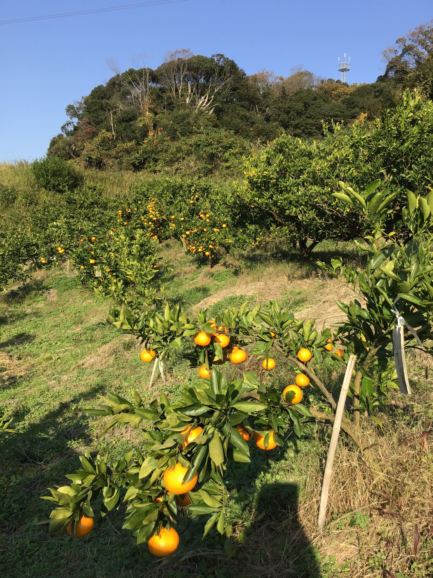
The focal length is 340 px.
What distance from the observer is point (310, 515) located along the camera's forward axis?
1.75m

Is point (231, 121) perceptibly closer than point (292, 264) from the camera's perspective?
No

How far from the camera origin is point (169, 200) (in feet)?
33.4

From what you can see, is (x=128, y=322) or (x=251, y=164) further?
(x=251, y=164)

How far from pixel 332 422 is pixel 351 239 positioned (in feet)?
13.0

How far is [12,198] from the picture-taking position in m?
14.1

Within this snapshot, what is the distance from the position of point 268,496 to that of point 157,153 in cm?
2065

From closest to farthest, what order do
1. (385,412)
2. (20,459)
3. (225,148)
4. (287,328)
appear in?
(287,328)
(385,412)
(20,459)
(225,148)

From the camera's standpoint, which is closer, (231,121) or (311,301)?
(311,301)

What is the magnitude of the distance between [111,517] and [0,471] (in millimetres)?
1369

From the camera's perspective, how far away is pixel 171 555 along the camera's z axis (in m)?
1.74

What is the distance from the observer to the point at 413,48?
63.1 feet

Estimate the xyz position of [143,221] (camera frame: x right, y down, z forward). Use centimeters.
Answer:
(-206, -188, 964)

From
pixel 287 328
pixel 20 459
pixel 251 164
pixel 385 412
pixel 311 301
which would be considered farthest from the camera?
pixel 251 164

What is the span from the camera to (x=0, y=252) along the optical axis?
25.8 ft

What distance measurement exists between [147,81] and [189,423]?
1226 inches

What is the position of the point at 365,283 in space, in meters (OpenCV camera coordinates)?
(0.55, -0.02, 1.28)

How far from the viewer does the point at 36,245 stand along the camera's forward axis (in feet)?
29.4

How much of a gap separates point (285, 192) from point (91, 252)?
3.92 metres

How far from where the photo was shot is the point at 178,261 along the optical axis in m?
9.32

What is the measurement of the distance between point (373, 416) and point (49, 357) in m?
4.99

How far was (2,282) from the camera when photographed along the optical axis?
8031 millimetres

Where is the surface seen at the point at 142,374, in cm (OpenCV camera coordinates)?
(-93, 107, 430)
